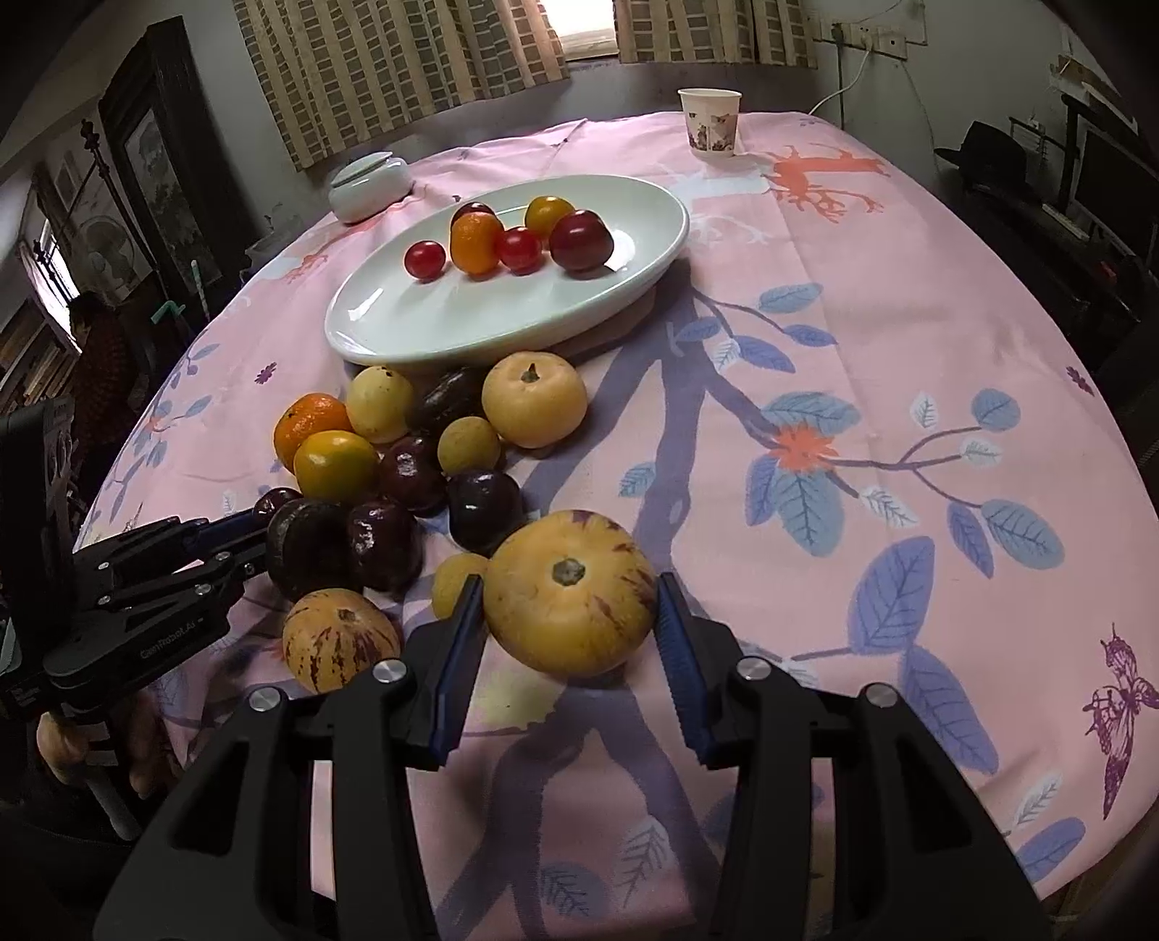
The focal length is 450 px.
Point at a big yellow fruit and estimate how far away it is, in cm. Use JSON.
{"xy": [569, 586], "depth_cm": 10.5}
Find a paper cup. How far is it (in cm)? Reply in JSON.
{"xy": [710, 109], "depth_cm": 34.8}
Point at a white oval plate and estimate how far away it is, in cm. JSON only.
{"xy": [388, 318], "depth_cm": 29.0}
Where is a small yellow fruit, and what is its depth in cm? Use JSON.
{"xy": [453, 573], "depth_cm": 14.2}
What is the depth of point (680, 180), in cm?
36.0
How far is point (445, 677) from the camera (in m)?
0.077
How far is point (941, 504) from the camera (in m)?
0.125
